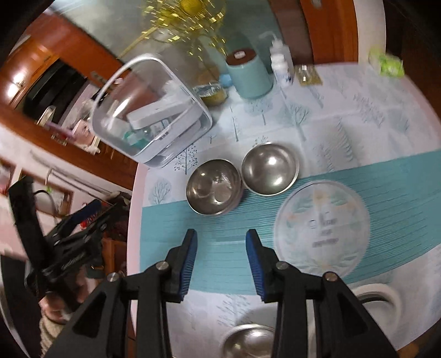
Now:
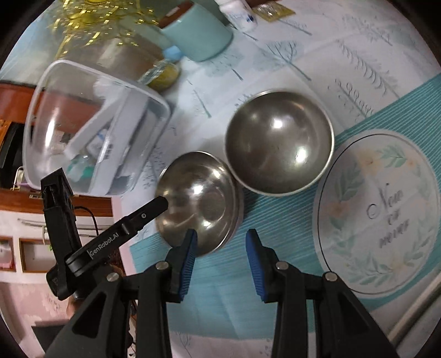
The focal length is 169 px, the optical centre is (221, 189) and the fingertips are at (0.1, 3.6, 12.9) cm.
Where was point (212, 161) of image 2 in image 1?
[233, 168]
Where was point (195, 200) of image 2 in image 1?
[214, 186]
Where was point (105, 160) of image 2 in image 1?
[159, 140]
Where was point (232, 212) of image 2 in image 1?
[233, 199]
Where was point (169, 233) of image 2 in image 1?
[193, 199]
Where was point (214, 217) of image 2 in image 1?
[221, 200]
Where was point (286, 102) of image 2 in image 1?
[281, 151]
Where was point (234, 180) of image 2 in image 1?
[241, 181]
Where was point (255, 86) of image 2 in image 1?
[271, 132]
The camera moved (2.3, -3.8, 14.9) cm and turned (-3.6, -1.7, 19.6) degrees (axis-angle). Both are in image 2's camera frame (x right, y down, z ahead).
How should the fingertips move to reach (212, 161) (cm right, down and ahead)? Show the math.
Same point in image 1: (233, 168)
Lens distortion: small
With the camera's turn undone = (233, 168) rotated by (3.6, 1.7, -19.6) degrees = (228, 154)
Parallax in x = 228 - 212 = 16 px
Pixels from centre = 228 - 221 = 7 px
Depth = (focal length × move right - pixels from centre × move ahead) / parallax = (169 × 2.3 - 7 × 14.9) / 16 = (388.7 - 104.3) / 16 = 284.4 / 16 = 17.8 cm
Right of the camera = (x - centre x) × depth / focal length = (212 - 221) × 17.8 / 169 = -0.9 cm
Down from the camera = (y - centre y) × depth / focal length = (161 - 189) × 17.8 / 169 = -2.9 cm
From the fingertips = (right, down, depth) - fingertips = (-0.9, -2.9, 17.8) - (0.1, 3.6, 12.9) = (-1.0, -6.5, 4.9) cm
Between the fingers? no
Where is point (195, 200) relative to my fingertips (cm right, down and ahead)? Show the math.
Same point in image 1: (214, 186)
Lens distortion: small
With the camera's turn undone = (214, 186) rotated by (3.6, 1.7, -19.6) degrees = (217, 177)
Parallax in y = 177 - 200 = -23 px
Pixels from centre = 177 - 189 = -12 px
Depth = (focal length × move down - pixels from centre × move ahead) / parallax = (169 × (-3.8) - (-12) × 14.9) / (-23) = (-642.2 - (-178.8)) / (-23) = -463.4 / (-23) = 20.1 cm
Right of the camera = (x - centre x) × depth / focal length = (195 - 221) × 20.1 / 169 = -3.1 cm
Down from the camera = (y - centre y) × depth / focal length = (200 - 189) × 20.1 / 169 = 1.3 cm
From the fingertips = (right, down, depth) - fingertips = (-3.1, 1.3, 20.1) - (0.1, 3.6, 12.9) = (-3.2, -2.3, 7.2) cm
Between the fingers? no
